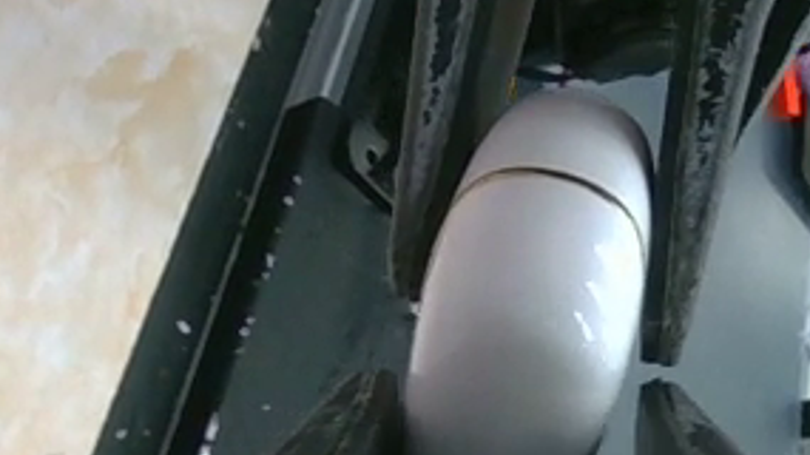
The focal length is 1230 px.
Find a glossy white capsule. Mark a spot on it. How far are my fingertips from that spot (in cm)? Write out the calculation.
Where the fingertips would meet: at (508, 413), depth ≈ 14.9 cm
Glossy white capsule: at (530, 282), depth ≈ 12.0 cm
Forward = object depth - fingertip depth = 12.0 - 14.9 = -2.9 cm
Right of the fingertips ≈ 0.2 cm
Down from the fingertips ≈ -1.6 cm
Total distance = sqrt(forward^2 + right^2 + down^2) = sqrt((-2.9)^2 + 0.2^2 + (-1.6)^2) = 3.3 cm
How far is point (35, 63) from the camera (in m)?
0.367
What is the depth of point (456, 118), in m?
0.137
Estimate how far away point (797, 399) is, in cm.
88.2
